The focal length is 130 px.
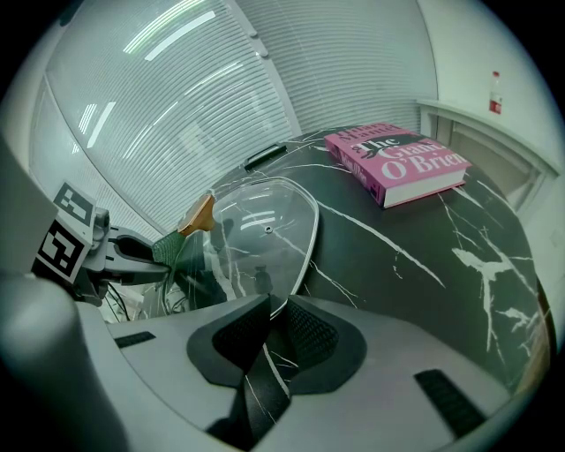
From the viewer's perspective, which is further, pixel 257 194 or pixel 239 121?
pixel 239 121

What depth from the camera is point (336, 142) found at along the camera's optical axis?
22.8 centimetres

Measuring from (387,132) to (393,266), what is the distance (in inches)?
10.09

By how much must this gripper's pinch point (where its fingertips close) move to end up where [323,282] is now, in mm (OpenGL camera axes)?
(44, 2, -6)

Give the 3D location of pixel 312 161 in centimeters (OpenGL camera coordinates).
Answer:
(6.7, 14.4, -27.6)

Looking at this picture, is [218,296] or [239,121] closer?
[218,296]

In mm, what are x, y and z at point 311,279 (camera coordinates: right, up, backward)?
(27, -50, -119)

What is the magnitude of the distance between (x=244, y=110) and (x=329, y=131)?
352 millimetres

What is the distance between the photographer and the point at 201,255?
21.1cm

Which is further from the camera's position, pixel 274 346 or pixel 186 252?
pixel 186 252

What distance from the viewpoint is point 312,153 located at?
0.308 metres

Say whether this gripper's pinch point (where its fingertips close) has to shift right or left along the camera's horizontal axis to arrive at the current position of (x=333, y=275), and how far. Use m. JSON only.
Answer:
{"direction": "right", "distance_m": 0.053}

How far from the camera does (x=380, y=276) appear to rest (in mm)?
94

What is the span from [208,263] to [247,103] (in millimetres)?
592

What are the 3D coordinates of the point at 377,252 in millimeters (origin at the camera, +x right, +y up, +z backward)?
(88, -25, -107)

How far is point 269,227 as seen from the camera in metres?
0.187

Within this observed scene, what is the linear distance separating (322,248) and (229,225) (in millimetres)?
170

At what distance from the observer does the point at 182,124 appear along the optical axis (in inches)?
15.85

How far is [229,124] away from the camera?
0.456 meters

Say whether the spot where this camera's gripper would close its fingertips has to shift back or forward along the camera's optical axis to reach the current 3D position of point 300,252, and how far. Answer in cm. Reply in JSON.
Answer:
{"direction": "forward", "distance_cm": 3.4}

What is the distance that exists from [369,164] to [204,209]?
225 millimetres

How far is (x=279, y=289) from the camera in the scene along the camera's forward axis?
0.122 meters

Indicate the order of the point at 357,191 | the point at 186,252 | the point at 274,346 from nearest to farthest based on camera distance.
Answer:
the point at 274,346 < the point at 357,191 < the point at 186,252

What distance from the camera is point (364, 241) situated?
0.120m

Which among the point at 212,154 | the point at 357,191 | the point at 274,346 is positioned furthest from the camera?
the point at 212,154

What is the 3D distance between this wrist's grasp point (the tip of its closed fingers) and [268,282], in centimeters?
2.7

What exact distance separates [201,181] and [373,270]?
0.736 m
